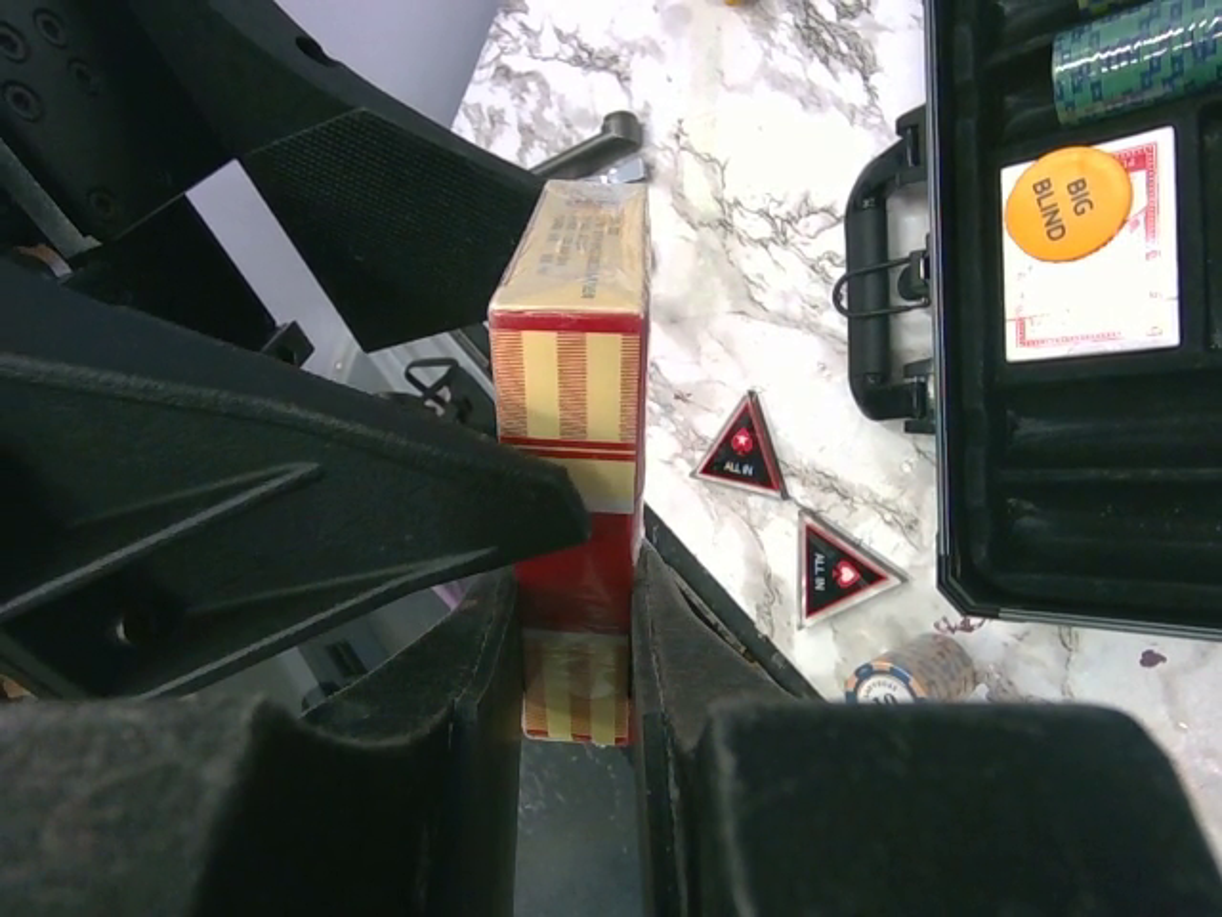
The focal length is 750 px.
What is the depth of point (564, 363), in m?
0.098
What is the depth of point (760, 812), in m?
0.031
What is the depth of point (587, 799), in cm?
56.3
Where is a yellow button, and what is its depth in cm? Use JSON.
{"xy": [1066, 209], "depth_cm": 32.4}
